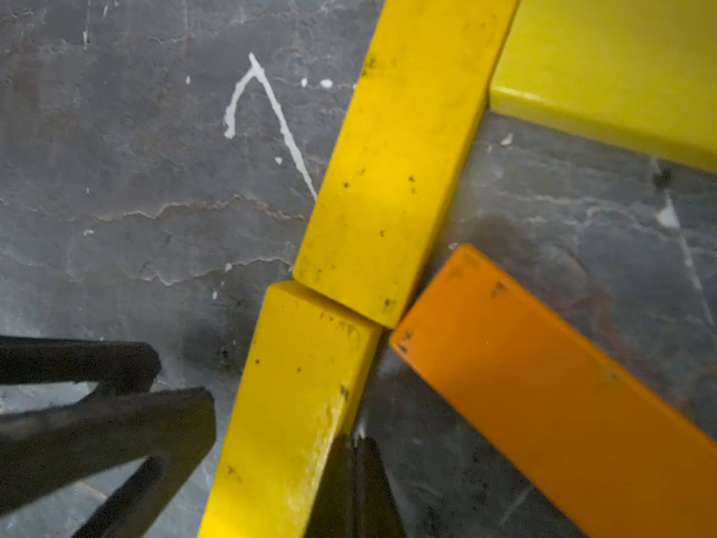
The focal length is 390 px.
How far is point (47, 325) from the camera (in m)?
0.15
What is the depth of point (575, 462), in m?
0.08
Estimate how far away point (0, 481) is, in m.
0.06
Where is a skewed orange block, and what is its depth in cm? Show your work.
Pixel: (676, 511)
Edges: (578, 524), (671, 408)
Span in pixels = √((671 − 578)² + (524 − 408)²) = 149 px
Actual span ≈ 2.8 cm
Depth = focal length × actual span / span in pixels = 390 × 2.8 / 149 = 7.3 cm
